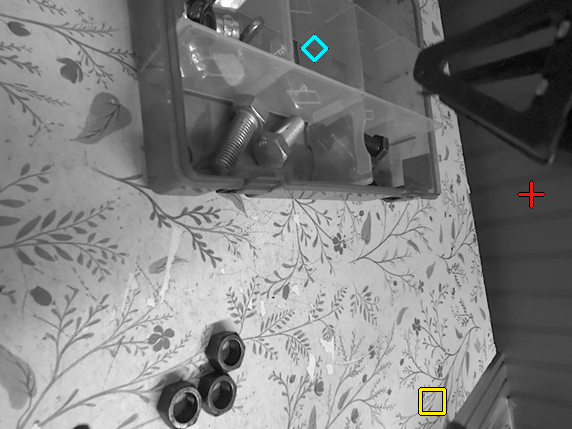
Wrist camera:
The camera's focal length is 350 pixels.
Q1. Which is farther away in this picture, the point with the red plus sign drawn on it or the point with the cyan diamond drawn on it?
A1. I think the point with the red plus sign drawn on it.

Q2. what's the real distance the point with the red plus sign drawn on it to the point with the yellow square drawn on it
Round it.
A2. roughly 14 in

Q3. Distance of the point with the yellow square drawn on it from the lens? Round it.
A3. About 16 in from the camera.

